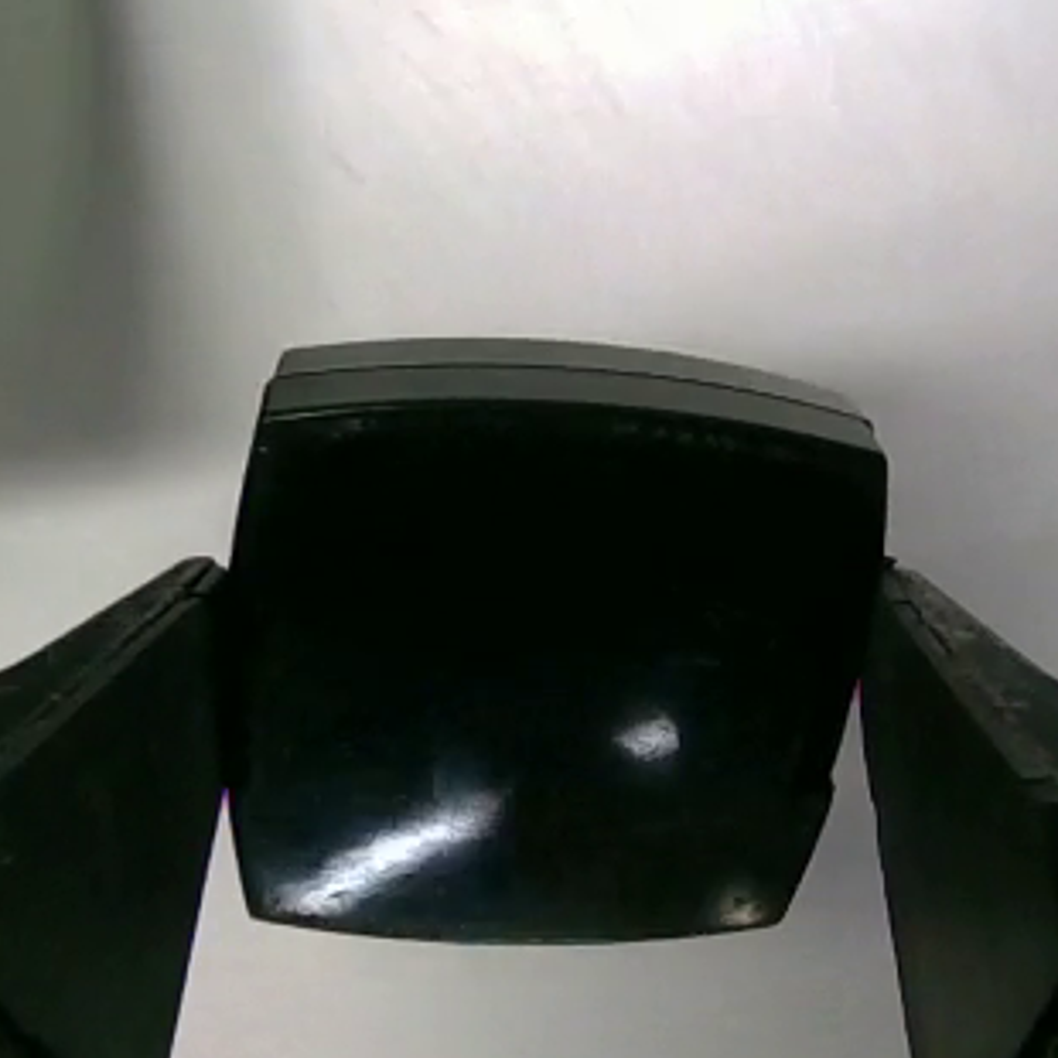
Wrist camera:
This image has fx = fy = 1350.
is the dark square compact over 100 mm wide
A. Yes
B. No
B
